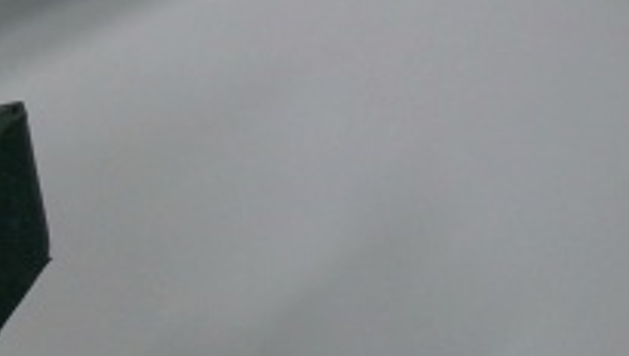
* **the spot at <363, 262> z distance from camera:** 6.9 inches
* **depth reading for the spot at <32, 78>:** 7.8 inches
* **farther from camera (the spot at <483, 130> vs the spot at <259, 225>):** the spot at <483, 130>
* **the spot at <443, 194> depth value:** 7.6 inches
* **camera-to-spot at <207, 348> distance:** 6.2 inches
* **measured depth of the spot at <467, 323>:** 6.7 inches
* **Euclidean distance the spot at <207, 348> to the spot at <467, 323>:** 2.6 inches
